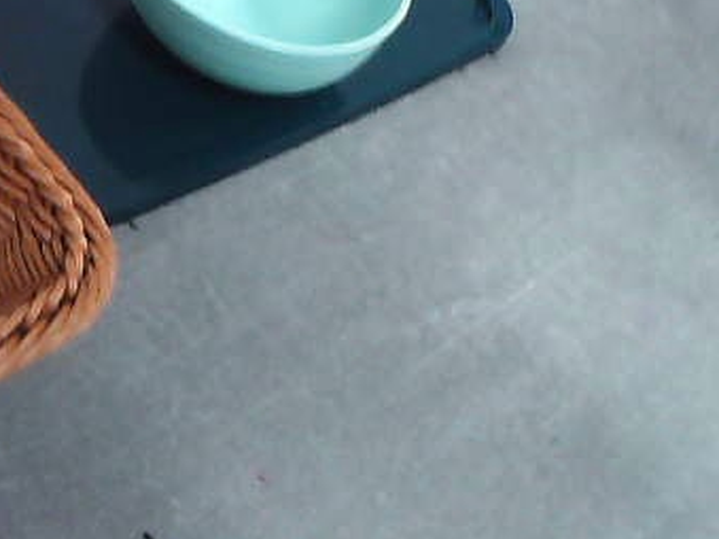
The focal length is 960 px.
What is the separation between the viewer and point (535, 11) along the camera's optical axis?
529mm

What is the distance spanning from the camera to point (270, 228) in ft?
1.319

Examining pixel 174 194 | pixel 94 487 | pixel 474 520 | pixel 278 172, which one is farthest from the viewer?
pixel 278 172

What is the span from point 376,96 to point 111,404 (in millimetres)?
192

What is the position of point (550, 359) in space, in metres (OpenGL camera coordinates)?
(0.083, -0.039, -0.413)

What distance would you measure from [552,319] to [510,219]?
2.10 inches

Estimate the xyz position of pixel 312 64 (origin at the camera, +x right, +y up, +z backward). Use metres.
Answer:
(-0.018, 0.082, -0.400)

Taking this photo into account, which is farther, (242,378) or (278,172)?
(278,172)

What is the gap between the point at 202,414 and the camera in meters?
0.351

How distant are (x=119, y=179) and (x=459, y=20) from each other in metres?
0.204

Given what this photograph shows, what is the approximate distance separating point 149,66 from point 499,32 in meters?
0.181

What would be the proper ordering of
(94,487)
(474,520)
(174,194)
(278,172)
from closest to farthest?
(94,487), (474,520), (174,194), (278,172)

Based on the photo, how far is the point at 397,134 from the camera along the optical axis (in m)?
0.451

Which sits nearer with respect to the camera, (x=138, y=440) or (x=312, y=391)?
(x=138, y=440)

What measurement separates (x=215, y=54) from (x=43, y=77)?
0.067 m

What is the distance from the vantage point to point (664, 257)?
46.6 centimetres

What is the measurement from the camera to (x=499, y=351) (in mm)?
406

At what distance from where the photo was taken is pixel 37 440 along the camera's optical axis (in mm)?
329

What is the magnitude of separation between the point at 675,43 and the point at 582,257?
0.184 meters

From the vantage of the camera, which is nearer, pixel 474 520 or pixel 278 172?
pixel 474 520

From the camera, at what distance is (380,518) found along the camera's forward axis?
351mm

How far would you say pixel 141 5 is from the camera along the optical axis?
0.402 meters

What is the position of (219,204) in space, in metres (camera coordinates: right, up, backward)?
(-0.056, 0.026, -0.400)
